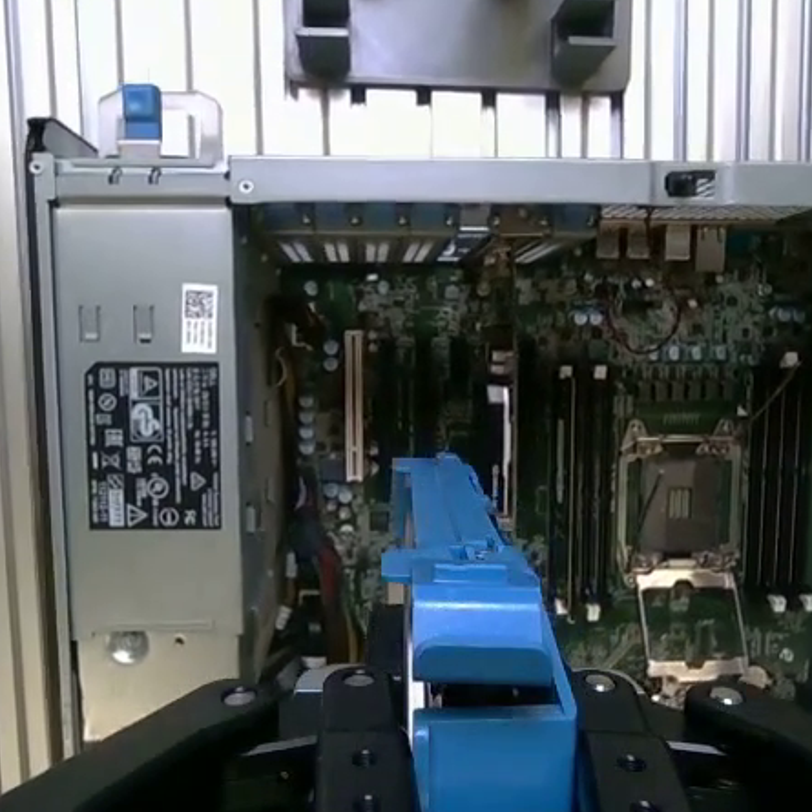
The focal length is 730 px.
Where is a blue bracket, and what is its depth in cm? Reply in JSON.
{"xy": [495, 763], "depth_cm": 10.2}
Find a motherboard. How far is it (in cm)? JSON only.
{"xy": [624, 380], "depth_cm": 43.1}
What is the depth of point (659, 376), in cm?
43.2
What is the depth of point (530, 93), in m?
0.44
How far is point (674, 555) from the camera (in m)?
0.44
